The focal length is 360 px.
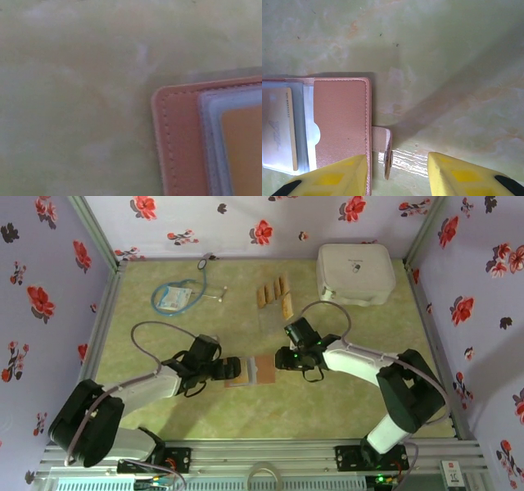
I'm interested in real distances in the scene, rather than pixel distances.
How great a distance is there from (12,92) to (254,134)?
0.083 metres

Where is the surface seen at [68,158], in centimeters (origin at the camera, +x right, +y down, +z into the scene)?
(-2.0, 2.0, 12.1)

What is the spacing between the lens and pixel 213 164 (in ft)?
0.415

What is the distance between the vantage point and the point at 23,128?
12.0 cm

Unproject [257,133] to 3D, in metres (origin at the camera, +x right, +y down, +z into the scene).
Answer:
(0.046, 0.013, 0.128)

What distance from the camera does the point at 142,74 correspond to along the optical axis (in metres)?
0.128

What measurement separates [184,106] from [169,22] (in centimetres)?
3.1

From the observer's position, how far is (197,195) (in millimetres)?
125

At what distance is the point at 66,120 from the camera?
12.2cm

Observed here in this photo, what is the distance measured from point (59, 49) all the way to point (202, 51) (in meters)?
0.050

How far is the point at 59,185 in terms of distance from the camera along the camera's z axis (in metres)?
0.120

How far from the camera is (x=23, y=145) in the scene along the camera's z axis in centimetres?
12.0

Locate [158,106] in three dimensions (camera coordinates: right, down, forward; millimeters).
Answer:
(10, 3, 127)

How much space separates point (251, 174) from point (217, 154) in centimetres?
1.5

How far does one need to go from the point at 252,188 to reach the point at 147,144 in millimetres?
41

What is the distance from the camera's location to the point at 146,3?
0.429ft

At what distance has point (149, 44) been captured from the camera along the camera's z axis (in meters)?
0.129

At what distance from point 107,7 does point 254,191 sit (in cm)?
8.3
